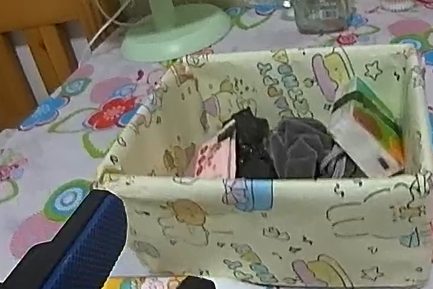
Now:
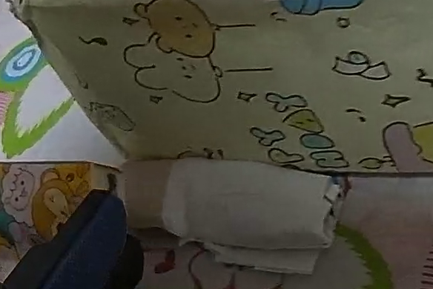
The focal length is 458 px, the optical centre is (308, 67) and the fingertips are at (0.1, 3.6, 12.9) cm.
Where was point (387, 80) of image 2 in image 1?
[289, 240]
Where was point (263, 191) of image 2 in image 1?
out of view
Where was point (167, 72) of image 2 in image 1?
[180, 230]
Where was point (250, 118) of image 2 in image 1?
[223, 255]
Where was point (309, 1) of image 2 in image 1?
[248, 206]
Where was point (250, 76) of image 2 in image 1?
[222, 235]
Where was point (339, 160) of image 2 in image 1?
[272, 278]
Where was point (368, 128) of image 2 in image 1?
[284, 262]
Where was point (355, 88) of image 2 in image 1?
[274, 243]
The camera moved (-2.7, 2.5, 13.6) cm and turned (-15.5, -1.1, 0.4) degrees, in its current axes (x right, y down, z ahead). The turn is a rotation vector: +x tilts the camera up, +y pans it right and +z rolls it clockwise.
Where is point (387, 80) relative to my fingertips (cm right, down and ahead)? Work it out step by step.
Match in image 1: (289, 240)
Lens distortion: large, but it mostly cancels out here
With the camera's turn undone = (289, 240) rotated by (15.5, 1.1, -0.4) degrees = (299, 109)
Parallax in x = 299 − 387 = -88 px
Pixels from centre = 299 − 308 = -9 px
Depth = (focal length × move right − pixels from centre × move ahead) ÷ parallax = (458 × (-2.7) − (-9) × 13.6) ÷ (-88) = (-1236.6 − (-122.4)) ÷ (-88) = -1114.2 ÷ (-88) = 12.7 cm
Right of the camera = (x − centre x) × depth ÷ focal length = (387 − 308) × 12.7 ÷ 458 = 2.2 cm
Down from the camera = (y − centre y) × depth ÷ focal length = (80 − 67) × 12.7 ÷ 458 = 0.4 cm
From the fingertips = (right, down, depth) − fingertips = (2.2, 0.4, 12.7) − (0.1, 3.6, 12.9) = (2.1, -3.2, -0.2) cm
Between the fingers? no
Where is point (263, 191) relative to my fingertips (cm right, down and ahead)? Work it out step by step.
Match in image 1: out of view, so can't triangulate
Depth ≈ 15.3 cm
Right of the camera ≈ -1.5 cm
Down from the camera ≈ 4.3 cm
From the fingertips = (right, down, depth) − fingertips = (-1.5, 4.3, 15.3) − (0.1, 3.6, 12.9) = (-1.6, 0.7, 2.4) cm
Between the fingers? no
